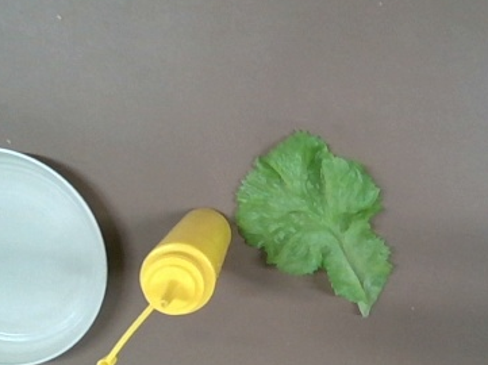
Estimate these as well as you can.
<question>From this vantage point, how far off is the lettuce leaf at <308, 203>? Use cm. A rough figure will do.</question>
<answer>45 cm</answer>
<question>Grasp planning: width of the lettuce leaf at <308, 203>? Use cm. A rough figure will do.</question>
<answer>14 cm</answer>
